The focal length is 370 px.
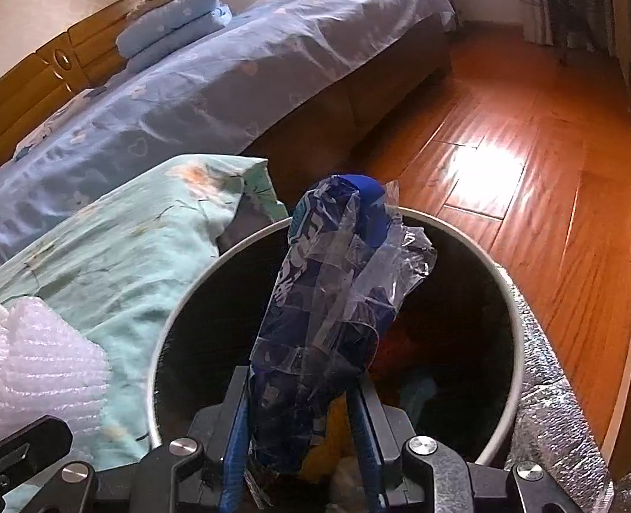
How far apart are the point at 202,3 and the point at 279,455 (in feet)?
5.907

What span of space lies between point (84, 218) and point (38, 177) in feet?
0.960

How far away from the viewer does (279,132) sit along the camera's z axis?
2.750 feet

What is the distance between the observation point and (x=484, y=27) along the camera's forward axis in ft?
5.852

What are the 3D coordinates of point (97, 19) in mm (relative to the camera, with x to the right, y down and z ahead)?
(-1508, -1734, 1874)

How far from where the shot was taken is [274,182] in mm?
878

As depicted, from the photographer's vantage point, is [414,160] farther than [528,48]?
No

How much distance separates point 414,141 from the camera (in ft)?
3.691

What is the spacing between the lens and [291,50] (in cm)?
77.6

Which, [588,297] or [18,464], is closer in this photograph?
[18,464]

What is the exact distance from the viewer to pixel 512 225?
771 millimetres

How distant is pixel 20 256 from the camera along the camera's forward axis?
1.294 feet

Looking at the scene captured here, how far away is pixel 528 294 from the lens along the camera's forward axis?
0.639 metres

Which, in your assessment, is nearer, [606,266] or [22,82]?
[606,266]

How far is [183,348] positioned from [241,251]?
0.247 feet

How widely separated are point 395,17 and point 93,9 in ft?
7.386

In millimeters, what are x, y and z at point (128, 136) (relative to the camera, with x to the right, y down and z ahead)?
(-332, -221, 578)
